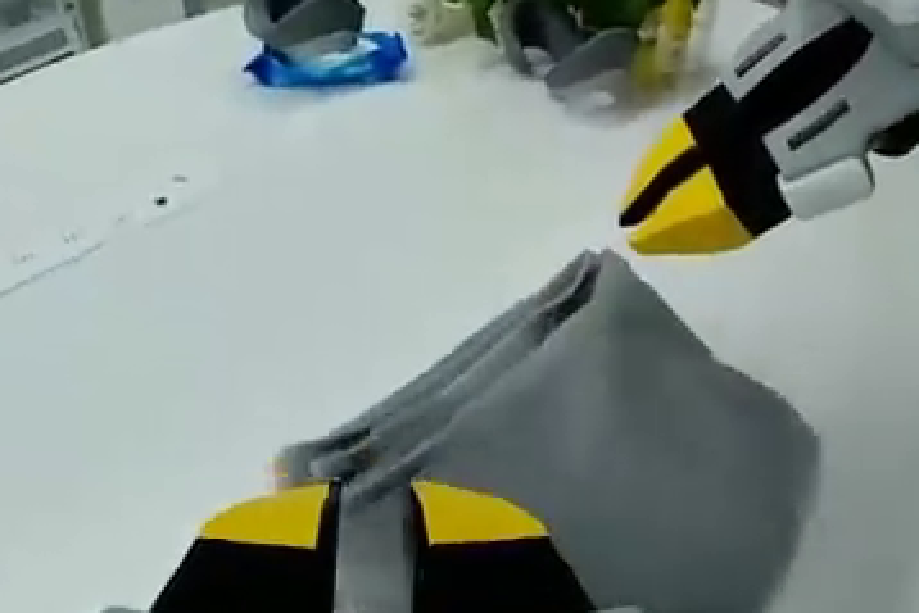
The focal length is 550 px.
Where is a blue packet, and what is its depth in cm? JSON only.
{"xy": [373, 62], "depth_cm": 56.6}
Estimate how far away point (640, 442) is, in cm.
19.5
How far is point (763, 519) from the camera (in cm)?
16.6
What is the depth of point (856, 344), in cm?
25.3
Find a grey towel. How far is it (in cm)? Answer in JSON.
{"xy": [630, 462], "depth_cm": 19.0}
